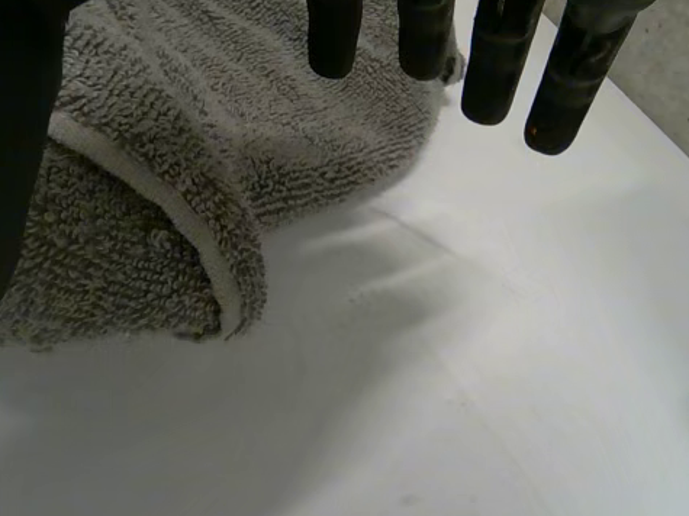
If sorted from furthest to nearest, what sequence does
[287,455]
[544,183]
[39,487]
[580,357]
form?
[544,183], [580,357], [287,455], [39,487]

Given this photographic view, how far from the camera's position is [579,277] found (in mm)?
306

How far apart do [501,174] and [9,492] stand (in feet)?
0.942

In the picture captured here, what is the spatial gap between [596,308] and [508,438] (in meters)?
0.122

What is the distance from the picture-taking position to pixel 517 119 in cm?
39.8

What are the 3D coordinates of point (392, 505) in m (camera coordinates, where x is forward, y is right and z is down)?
(0.161, 0.014, 0.071)

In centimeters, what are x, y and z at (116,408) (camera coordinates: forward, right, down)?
(13.9, -5.7, 3.8)

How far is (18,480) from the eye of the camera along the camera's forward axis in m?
0.116

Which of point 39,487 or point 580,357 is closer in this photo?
point 39,487

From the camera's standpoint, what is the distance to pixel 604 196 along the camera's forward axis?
398mm

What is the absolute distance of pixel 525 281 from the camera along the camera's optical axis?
0.275 m

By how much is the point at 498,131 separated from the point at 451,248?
0.467 ft

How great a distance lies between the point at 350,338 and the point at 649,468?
0.142 metres

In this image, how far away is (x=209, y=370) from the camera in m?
0.158

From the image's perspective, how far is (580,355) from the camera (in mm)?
260

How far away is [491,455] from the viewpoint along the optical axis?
193 millimetres

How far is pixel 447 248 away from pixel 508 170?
0.107 meters

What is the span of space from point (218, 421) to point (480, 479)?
0.090m

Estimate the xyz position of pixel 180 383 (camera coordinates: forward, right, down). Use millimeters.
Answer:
(151, -44, 34)

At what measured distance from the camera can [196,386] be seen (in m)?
0.152

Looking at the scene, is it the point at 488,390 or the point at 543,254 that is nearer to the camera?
the point at 488,390

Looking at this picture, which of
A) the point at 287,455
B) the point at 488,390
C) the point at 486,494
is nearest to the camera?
the point at 287,455

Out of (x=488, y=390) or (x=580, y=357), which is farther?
(x=580, y=357)
